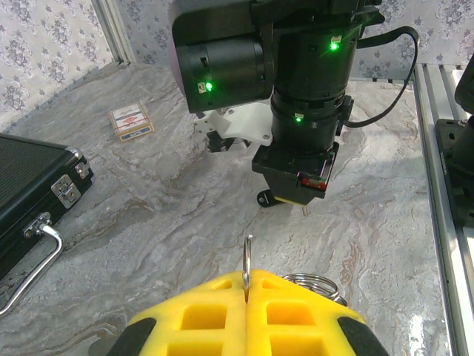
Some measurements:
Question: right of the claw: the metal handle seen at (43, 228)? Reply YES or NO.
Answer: NO

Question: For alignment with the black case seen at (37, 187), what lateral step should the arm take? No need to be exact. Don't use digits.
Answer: Left: two hundred thirty-nine millimetres

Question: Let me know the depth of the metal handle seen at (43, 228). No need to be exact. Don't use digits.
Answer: Three hundred thirty-three millimetres

